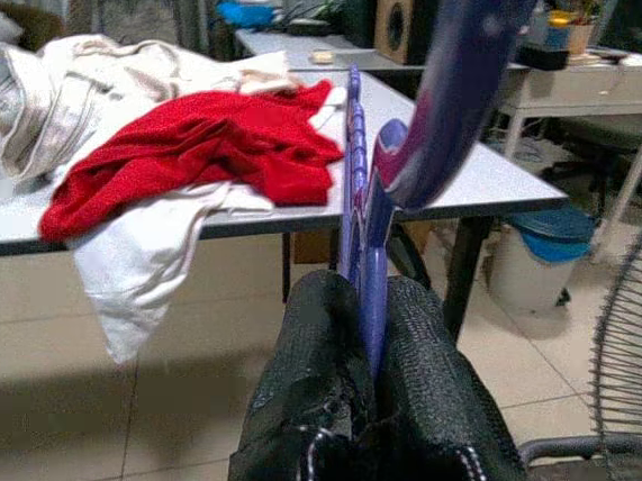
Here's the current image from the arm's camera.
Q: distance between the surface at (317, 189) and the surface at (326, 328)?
380 mm or so.
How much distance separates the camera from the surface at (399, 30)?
1183 mm, roughly.
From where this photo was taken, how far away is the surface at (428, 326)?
Approximately 73 mm.
